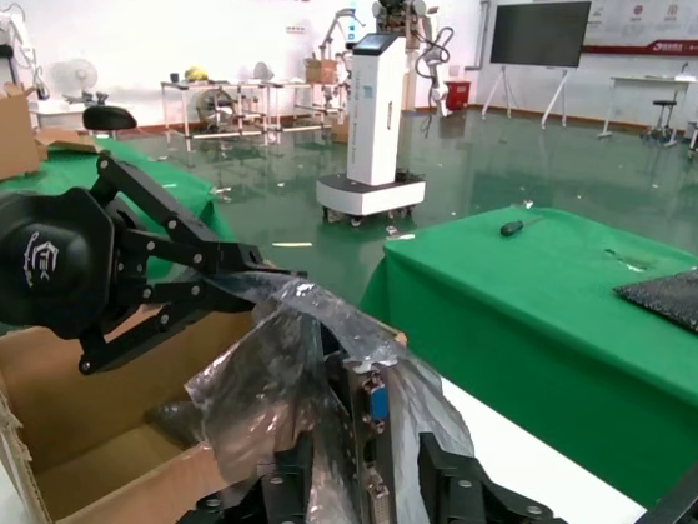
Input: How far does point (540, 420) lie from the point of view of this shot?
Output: Point (540, 420) sits about 89 cm away.
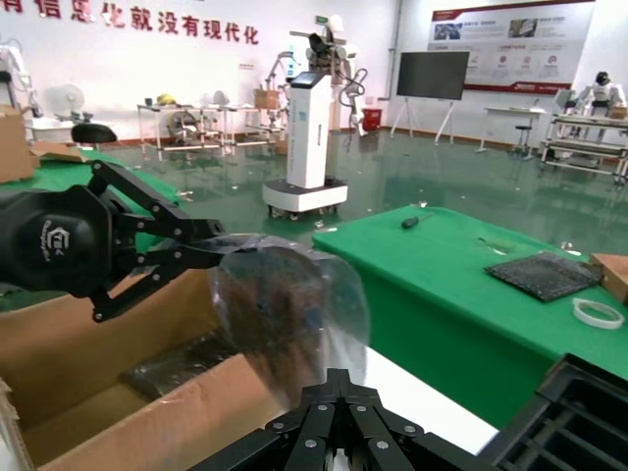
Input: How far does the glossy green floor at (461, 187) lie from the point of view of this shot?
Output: The glossy green floor at (461, 187) sits about 461 cm away.
